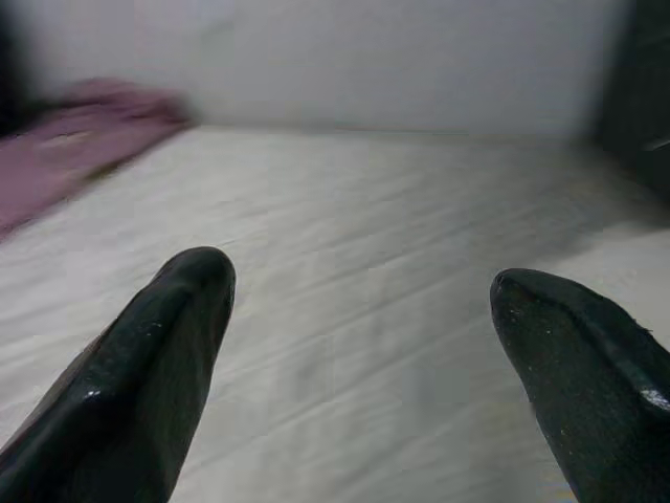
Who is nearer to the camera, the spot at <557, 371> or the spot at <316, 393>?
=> The spot at <557, 371>.
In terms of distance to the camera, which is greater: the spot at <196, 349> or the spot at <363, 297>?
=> The spot at <363, 297>.
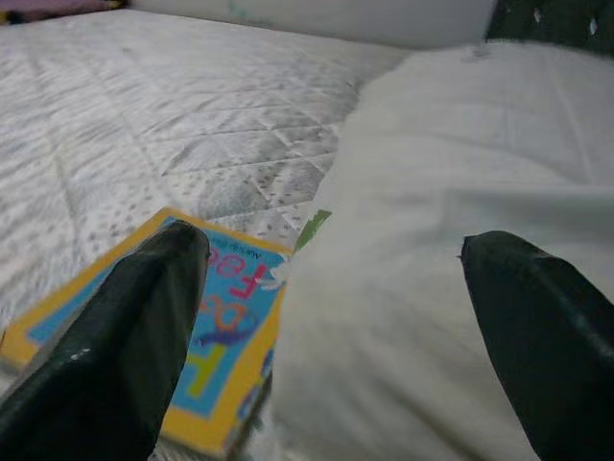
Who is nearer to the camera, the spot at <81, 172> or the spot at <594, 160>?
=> The spot at <594, 160>.
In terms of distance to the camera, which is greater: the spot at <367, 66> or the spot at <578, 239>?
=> The spot at <367, 66>.
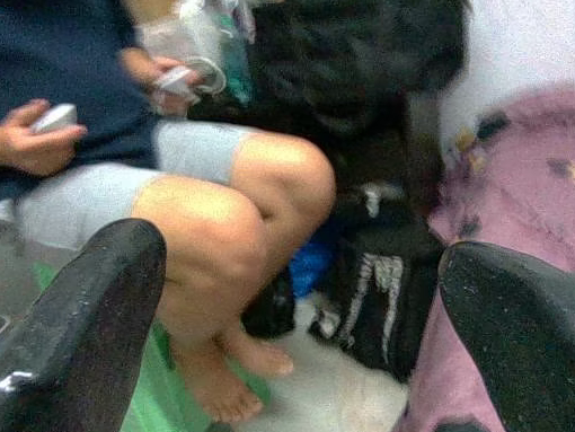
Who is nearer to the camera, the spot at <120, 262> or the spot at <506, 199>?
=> The spot at <120, 262>.
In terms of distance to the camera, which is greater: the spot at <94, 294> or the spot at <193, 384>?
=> The spot at <193, 384>.
